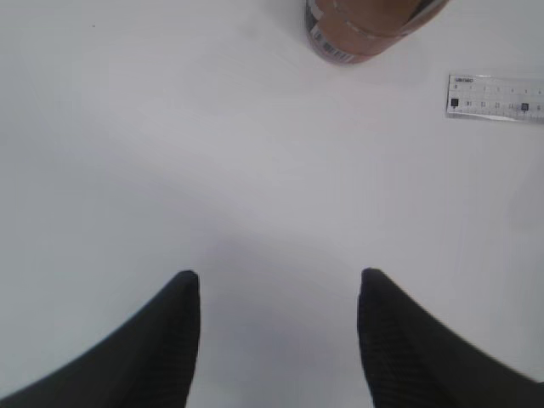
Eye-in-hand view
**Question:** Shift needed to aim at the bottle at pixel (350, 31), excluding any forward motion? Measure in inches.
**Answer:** Right: 1.4 inches, then up: 2.8 inches.

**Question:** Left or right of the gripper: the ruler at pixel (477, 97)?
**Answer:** Right.

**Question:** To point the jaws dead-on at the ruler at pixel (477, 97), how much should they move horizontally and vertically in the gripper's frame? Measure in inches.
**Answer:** Right: 5.2 inches, then up: 1.2 inches.

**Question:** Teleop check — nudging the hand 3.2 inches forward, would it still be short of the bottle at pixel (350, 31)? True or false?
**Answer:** True.

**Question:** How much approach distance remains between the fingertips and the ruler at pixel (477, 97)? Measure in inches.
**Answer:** 7.2 inches.

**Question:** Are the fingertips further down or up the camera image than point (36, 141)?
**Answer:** Down.

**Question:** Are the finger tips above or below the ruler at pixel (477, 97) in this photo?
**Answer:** Below.

